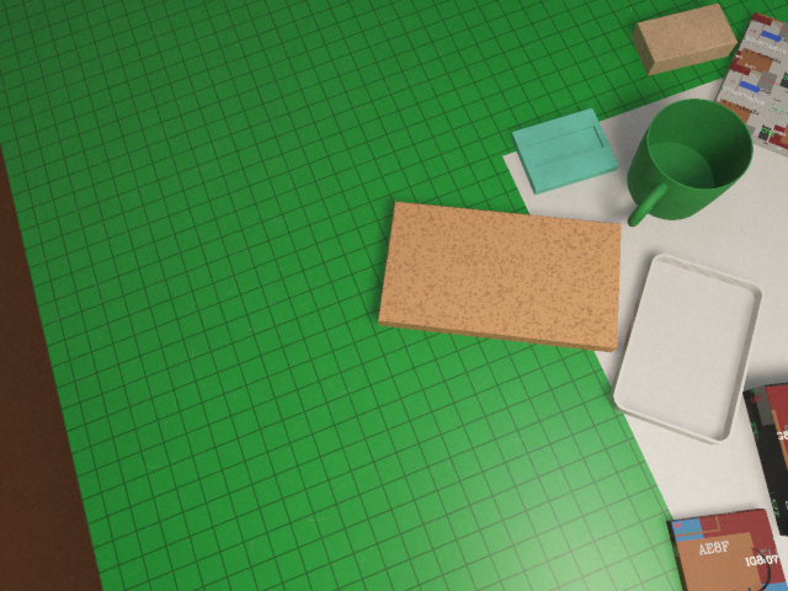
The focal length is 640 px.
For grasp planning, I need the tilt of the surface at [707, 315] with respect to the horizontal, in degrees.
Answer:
0
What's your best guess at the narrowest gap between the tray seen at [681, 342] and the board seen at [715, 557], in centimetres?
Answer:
5.5
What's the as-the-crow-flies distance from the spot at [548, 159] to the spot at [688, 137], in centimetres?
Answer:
13.1
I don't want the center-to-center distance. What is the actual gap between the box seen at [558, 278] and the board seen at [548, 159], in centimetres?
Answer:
3.0
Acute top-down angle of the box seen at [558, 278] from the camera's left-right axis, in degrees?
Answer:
8
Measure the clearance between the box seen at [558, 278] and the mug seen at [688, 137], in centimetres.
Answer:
0.6
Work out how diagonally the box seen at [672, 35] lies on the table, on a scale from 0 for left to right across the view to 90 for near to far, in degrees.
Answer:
14
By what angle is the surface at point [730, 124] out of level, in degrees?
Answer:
89
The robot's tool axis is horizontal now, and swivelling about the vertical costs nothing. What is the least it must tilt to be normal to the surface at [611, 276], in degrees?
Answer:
90
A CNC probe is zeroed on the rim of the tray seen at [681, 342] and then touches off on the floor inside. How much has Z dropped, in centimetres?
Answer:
1.3
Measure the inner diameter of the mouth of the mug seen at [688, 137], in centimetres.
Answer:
8.5
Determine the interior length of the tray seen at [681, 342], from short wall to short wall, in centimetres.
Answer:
14.4
